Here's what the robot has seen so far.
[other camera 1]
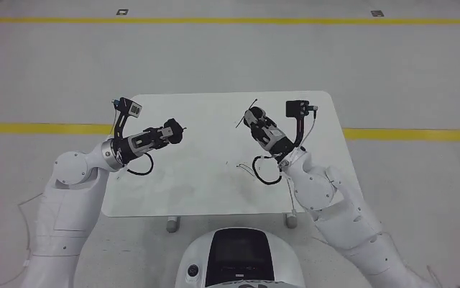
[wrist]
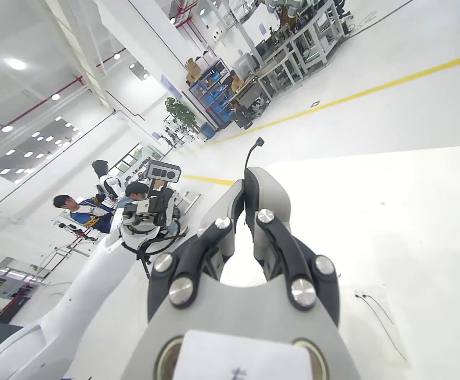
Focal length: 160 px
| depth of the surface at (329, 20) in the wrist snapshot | 3.27 meters |
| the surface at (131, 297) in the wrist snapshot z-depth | 2.17 meters |
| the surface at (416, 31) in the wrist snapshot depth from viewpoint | 2.03 meters |
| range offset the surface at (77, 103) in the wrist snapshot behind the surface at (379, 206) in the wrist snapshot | 5.69 meters |
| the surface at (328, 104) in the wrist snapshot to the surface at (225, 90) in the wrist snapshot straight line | 3.29 meters |
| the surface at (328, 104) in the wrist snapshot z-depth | 2.26 meters |
